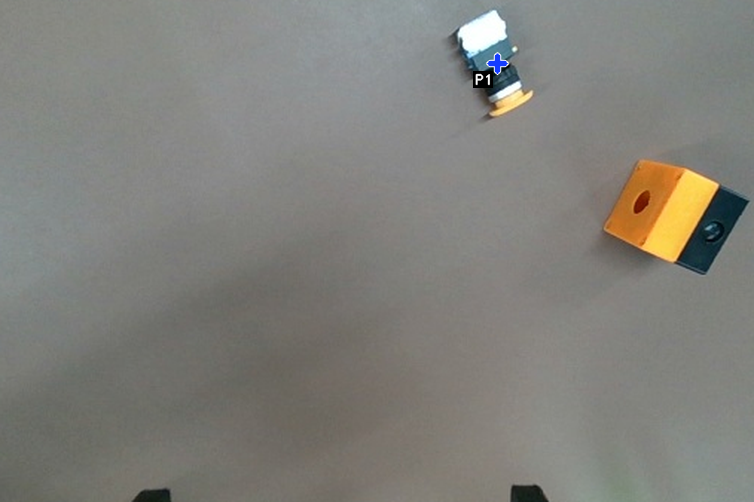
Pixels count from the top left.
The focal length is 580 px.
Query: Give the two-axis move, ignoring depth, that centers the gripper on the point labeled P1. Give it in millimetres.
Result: Shift it 108 millimeters to the right and 205 millimeters up.
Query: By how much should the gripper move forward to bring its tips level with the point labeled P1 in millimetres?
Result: 321 millimeters from the fingertips.
